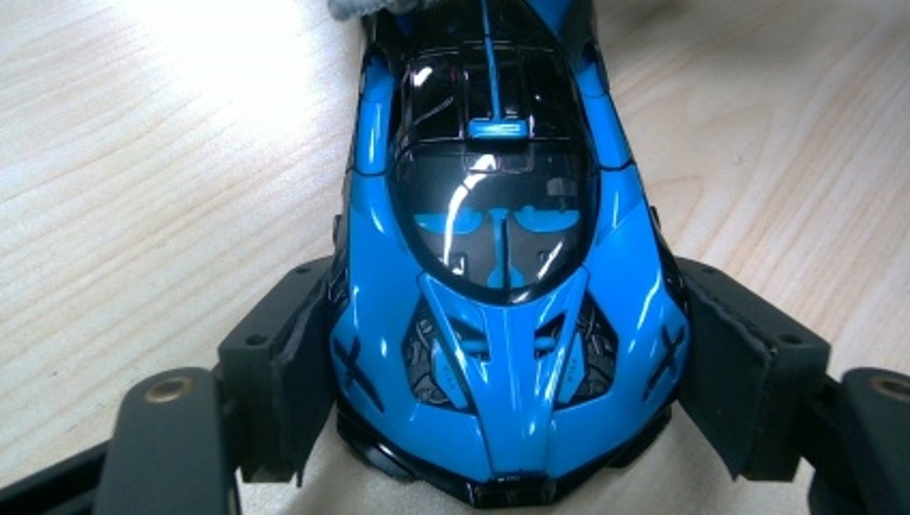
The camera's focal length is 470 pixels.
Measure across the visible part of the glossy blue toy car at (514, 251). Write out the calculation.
Physical span ≈ 5.8 cm
Endpoints: (336, 258), (664, 246)
Apparent span = √((664 - 336)² + (258 - 246)²) = 328 px
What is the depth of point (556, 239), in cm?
8.3
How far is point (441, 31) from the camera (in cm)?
9.7
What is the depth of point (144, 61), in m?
0.156
